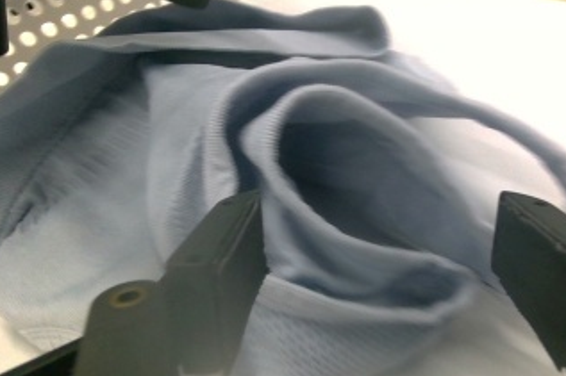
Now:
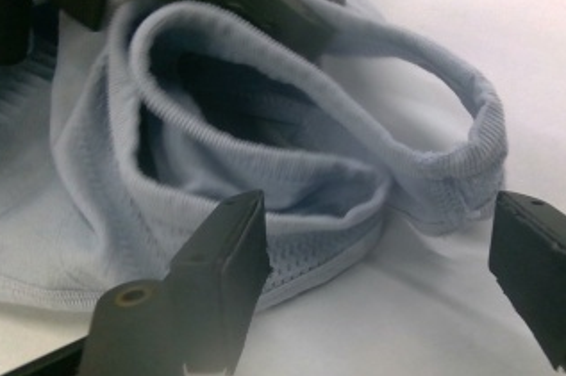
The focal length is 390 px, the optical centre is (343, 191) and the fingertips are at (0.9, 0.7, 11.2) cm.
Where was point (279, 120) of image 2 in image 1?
[352, 190]
